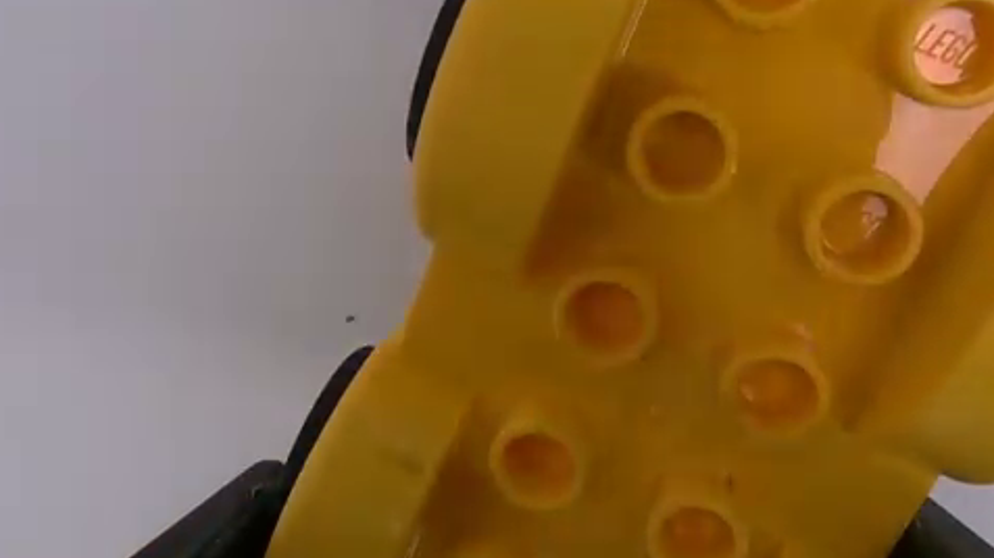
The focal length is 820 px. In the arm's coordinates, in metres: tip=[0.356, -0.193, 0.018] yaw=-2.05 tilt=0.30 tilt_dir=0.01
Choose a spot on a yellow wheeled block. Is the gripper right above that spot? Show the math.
Yellow wheeled block: at (684, 271)
Going straight down, the gripper lands at: (559, 509)
Error right in the image ≈ 0.013 m
Error up in the image ≈ 0.034 m
Image right, in the arm's axes = (cos(yaw), sin(yaw)) = (cos(-2.05), sin(-2.05)) = (-0.461, -0.887)
Image up, in the arm's axes = (-sin(yaw), cos(yaw)) = (0.887, -0.461)
Move = error right × image right + error up × image up = 0.013 × (-0.461, -0.887) + 0.034 × (0.887, -0.461) = (0.024, -0.027) m
Target = tip + move = (0.356, -0.193) + (0.024, -0.027) = (0.380, -0.220) m
Distance to move = √(0.024² + (-0.027)²) = 0.036 m
Lined up (within 0.02 m)? 0.036 ≥ 0.02, so no
